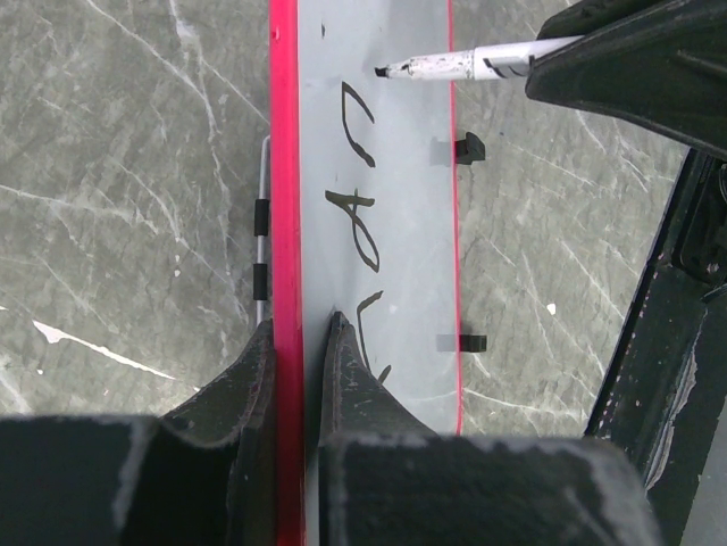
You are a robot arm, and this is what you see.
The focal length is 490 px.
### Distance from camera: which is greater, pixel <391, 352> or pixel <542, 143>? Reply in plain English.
pixel <542, 143>

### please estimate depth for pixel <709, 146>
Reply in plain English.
14.5 cm.

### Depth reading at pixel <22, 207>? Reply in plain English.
That's 31.3 cm.

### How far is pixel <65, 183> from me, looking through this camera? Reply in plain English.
Approximately 32.1 cm.

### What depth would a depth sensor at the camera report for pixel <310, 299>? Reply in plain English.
It's roughly 12.5 cm from the lens.

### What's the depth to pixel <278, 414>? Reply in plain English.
Pixel <278, 414> sits about 11.1 cm away.

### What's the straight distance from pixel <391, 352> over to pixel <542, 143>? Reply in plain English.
I get 30.6 cm.

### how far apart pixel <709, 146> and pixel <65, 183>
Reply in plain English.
I'd say 35.1 cm.

